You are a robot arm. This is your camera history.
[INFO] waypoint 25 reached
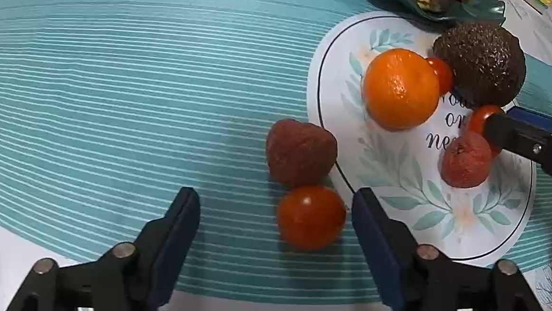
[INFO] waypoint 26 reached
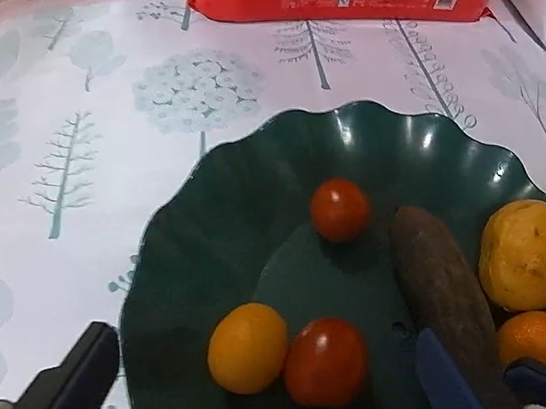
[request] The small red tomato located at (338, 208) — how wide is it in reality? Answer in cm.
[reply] about 2.9 cm
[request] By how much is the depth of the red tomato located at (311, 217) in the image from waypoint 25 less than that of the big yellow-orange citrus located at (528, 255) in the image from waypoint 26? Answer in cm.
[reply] 4.0 cm
